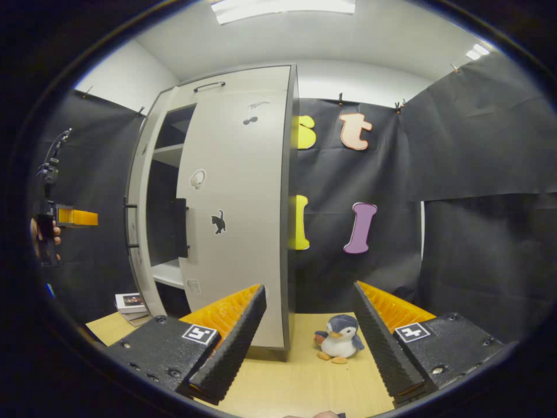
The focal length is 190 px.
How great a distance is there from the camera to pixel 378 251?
0.792 meters

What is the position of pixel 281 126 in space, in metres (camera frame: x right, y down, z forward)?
(0.000, -0.212, 0.384)

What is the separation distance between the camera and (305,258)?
84.3 cm

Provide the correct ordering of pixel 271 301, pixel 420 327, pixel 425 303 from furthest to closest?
pixel 425 303
pixel 271 301
pixel 420 327

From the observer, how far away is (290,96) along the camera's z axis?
0.386 meters

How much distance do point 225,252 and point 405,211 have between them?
2.724 ft

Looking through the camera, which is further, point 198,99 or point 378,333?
point 198,99

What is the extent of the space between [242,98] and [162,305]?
0.808 metres

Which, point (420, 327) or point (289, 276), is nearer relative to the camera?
point (420, 327)

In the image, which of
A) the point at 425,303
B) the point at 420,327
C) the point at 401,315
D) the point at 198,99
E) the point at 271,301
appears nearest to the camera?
the point at 420,327

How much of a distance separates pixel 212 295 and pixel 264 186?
1.069ft

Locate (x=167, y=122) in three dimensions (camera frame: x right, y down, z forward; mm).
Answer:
(-430, -364, 528)

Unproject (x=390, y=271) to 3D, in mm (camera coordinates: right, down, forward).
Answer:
(564, 372, 771)

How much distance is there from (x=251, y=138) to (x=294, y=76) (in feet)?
0.853

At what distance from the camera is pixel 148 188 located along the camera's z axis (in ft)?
1.704

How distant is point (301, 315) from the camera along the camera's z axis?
775 mm

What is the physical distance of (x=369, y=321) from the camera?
3.28 inches

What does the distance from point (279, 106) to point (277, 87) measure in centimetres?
8.5

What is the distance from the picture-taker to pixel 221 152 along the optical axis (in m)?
0.390

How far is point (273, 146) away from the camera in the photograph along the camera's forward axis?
15.08 inches

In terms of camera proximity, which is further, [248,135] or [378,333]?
[248,135]

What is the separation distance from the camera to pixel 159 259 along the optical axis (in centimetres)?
55.9

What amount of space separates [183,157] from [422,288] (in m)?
1.150
